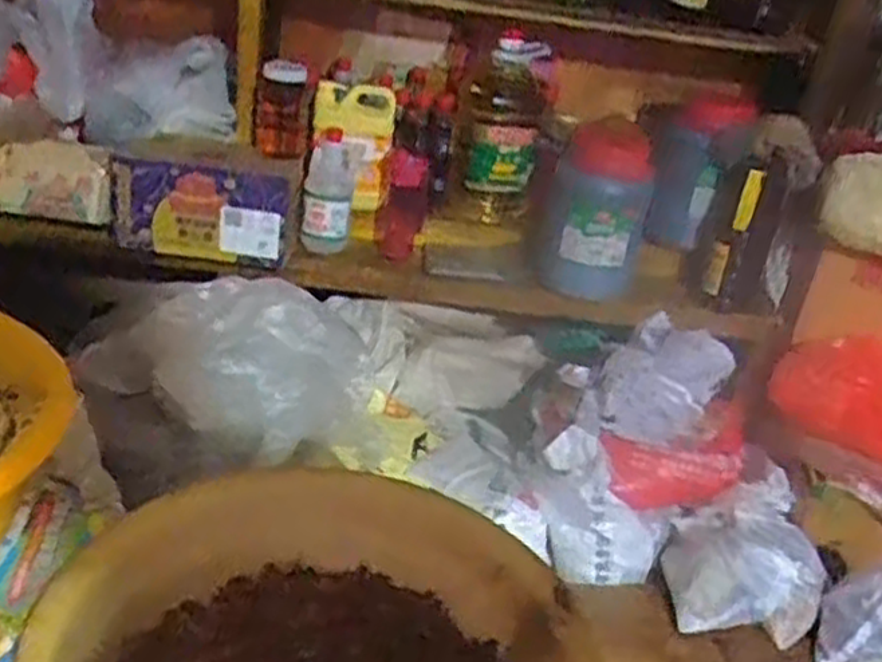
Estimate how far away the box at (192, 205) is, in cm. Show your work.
Edge pixels: (111, 199), (287, 219)
Real size ≈ 31.0 cm
Size in pixels = √((287 - 111)² + (219 - 199)²) = 177 px
Focal length ≈ 940 px
Depth = focal length · real size / size in pixels = 940 · 31.0 / 177 = 164.6 cm
